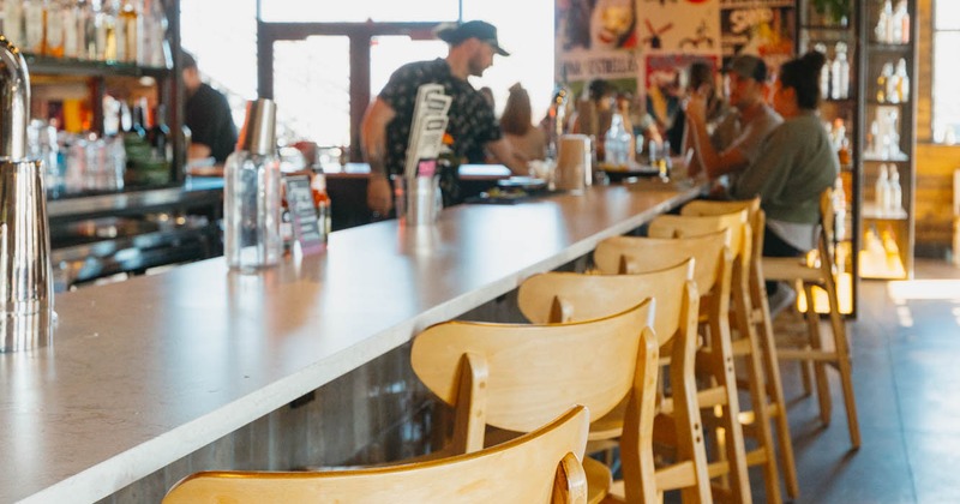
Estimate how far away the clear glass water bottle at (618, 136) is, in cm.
627.0
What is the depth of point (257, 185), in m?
2.443
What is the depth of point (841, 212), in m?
7.406
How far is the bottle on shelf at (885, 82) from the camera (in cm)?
844.9
